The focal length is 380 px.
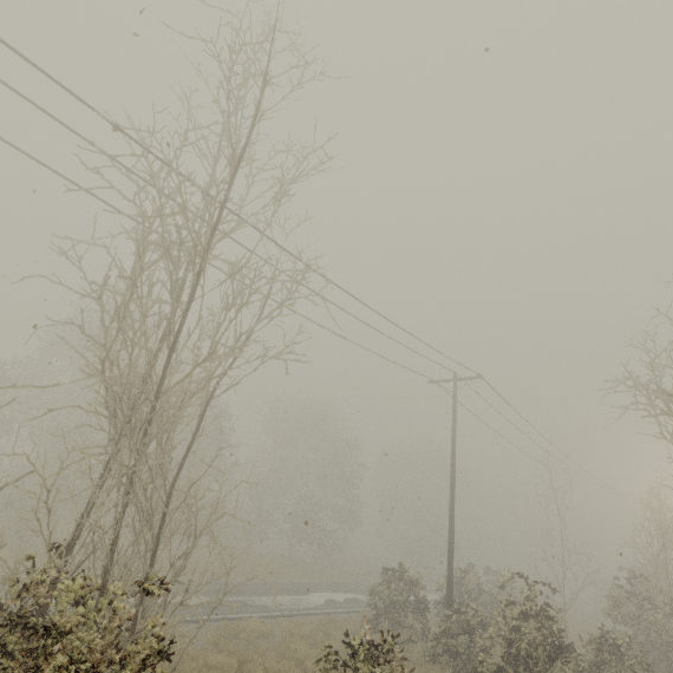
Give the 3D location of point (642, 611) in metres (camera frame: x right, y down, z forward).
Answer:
(13.41, 12.09, 16.89)

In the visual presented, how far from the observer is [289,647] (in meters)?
13.9

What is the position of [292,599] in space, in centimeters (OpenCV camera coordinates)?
(-249, 1480, 2134)

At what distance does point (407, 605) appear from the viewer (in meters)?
17.5

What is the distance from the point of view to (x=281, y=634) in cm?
1589

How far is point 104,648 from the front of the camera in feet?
14.7

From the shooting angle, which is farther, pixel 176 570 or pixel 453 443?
pixel 453 443

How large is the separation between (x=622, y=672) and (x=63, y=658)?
15.8 m

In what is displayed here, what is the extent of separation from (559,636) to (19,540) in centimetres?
2703

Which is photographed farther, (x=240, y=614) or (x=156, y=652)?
(x=240, y=614)

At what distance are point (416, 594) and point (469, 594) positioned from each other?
658 cm

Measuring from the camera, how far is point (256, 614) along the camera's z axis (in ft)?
57.6

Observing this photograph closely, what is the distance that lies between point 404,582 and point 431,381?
9875mm

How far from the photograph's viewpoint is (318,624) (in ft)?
58.1

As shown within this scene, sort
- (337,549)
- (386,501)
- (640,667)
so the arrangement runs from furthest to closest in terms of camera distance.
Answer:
1. (386,501)
2. (337,549)
3. (640,667)

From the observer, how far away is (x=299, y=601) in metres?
21.2

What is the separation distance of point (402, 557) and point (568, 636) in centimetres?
2674

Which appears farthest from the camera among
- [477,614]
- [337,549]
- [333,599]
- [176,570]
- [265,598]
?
[337,549]

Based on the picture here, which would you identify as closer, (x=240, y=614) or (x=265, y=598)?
(x=240, y=614)

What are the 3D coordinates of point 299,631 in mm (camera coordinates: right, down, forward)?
(-1524, 12091, 15578)
